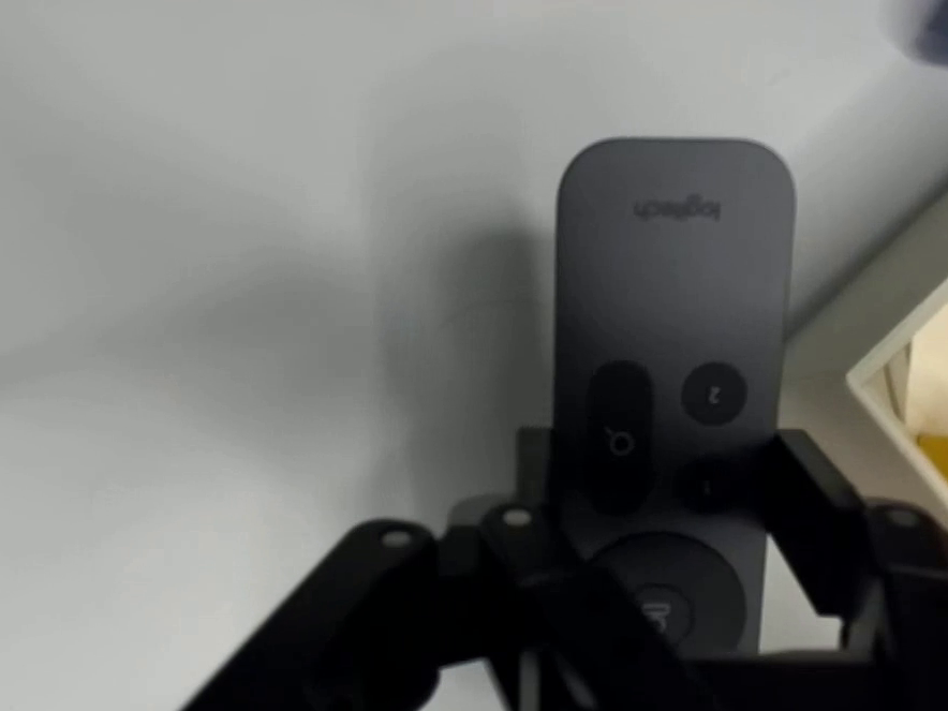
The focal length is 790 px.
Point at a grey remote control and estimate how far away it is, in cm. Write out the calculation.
Position in the image: (676, 205)
Edge pixels: (554, 389), (776, 401)
Span in the image = √((776 - 554)² + (401 - 389)²) = 222 px
Actual span ≈ 4.5 cm
Depth = focal length × actual span / span in the image = 790 × 4.5 / 222 = 16.0 cm
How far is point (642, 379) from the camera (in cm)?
15.9
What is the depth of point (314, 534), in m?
0.215
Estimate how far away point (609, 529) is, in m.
0.163
